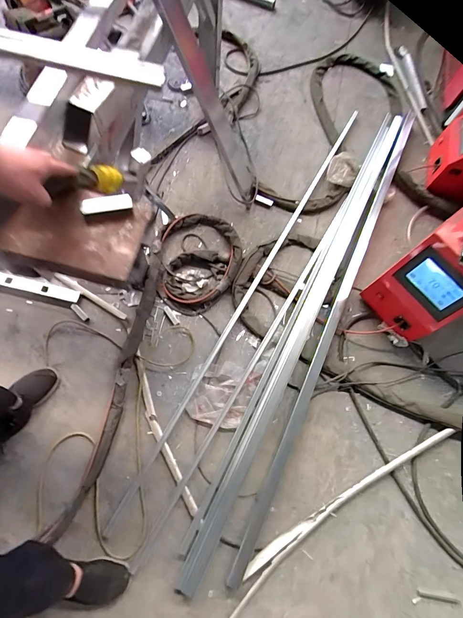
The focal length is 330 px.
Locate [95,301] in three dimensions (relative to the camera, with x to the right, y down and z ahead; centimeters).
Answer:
(-48.8, -2.8, 120.0)

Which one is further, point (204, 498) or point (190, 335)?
point (190, 335)

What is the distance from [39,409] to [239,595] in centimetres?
82.1

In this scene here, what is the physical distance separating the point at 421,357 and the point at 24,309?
4.709 ft

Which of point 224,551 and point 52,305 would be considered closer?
point 224,551

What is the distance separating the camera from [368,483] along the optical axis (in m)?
1.079

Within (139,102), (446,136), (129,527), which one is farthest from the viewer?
(446,136)

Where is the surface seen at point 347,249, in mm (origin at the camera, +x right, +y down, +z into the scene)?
(442, -227, 1274)

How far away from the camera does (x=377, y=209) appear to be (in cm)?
138.7

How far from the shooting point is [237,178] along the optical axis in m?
1.325

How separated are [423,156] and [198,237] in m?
1.063

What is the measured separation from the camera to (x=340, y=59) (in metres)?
1.615

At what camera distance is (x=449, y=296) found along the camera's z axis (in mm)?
1027

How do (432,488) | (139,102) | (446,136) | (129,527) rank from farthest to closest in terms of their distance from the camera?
(446,136) → (432,488) → (129,527) → (139,102)

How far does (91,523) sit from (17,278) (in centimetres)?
84.0

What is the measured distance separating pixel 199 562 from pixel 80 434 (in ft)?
1.702

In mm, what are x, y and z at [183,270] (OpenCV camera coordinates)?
(-179, -145, 1243)

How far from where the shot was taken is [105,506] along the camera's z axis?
98.9 centimetres

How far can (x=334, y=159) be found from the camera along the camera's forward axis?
1.425 m

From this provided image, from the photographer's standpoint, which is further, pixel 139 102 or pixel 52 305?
pixel 52 305

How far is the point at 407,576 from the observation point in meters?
0.986

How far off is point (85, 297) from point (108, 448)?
52.1 centimetres

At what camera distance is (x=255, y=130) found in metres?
1.475
